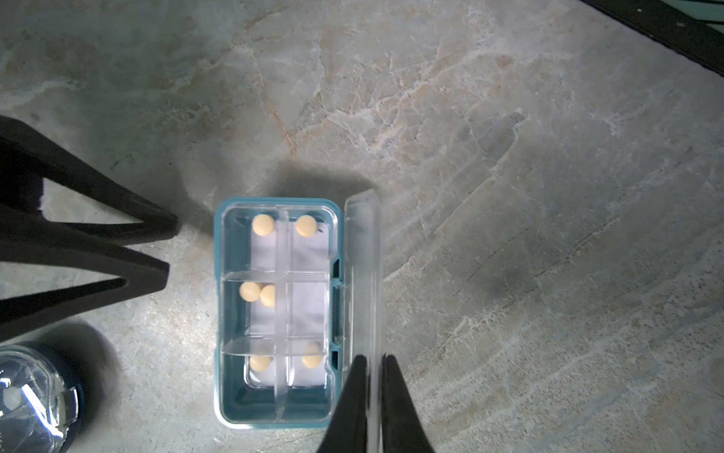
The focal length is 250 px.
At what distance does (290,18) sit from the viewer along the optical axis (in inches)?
6.62

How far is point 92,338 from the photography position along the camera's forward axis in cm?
16.7

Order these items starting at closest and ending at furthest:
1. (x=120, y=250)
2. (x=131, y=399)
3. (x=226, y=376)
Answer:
(x=120, y=250) → (x=226, y=376) → (x=131, y=399)

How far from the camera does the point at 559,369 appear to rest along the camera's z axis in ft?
0.499

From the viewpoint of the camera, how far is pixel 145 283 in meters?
0.128

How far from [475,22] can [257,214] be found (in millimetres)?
176

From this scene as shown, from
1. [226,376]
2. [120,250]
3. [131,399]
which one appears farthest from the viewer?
[131,399]

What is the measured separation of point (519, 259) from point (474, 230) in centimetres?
3.2

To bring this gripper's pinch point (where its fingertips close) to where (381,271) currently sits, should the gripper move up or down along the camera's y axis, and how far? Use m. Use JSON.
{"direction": "up", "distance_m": 0.023}

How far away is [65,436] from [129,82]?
0.693 ft

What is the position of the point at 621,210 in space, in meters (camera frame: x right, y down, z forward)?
(0.153, -0.008, 0.153)

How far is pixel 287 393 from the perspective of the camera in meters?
0.150

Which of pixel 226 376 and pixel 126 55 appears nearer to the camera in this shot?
pixel 226 376

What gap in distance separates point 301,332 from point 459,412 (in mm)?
106

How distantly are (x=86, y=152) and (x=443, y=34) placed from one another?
249mm

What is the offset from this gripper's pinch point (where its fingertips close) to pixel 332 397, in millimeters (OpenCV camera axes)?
(-21, 42, 51)

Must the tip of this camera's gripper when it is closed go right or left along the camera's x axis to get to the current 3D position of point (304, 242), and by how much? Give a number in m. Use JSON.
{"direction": "left", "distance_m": 0.039}

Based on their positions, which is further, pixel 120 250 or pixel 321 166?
pixel 321 166

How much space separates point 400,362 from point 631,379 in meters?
0.136

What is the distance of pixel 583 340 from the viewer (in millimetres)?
152

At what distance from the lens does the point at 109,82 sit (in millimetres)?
172

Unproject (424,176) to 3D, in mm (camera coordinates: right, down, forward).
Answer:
(36, -27, 159)

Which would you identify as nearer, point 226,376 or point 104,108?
point 226,376

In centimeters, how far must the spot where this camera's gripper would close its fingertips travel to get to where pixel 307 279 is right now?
6.8

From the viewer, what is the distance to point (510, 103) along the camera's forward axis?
15.8 cm

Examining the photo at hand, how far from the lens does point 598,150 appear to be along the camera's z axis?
0.155 m

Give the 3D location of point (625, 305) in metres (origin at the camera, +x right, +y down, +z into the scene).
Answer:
(0.154, 0.046, 0.151)
